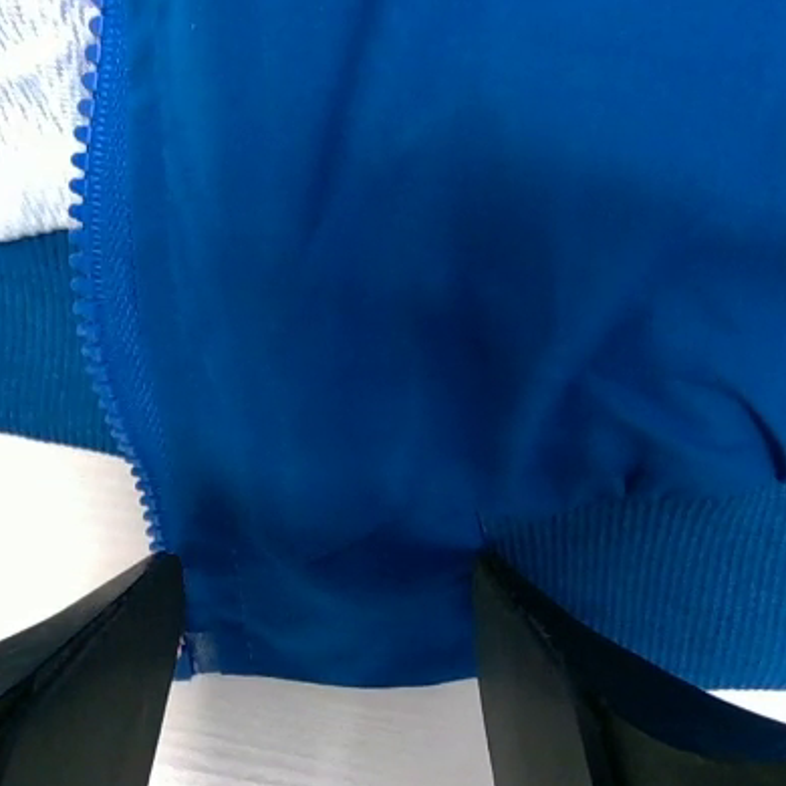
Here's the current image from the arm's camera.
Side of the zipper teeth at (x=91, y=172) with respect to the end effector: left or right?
Left, that's it.
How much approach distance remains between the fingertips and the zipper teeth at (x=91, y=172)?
27mm in the pointing direction.
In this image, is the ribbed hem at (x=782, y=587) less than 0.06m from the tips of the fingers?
No
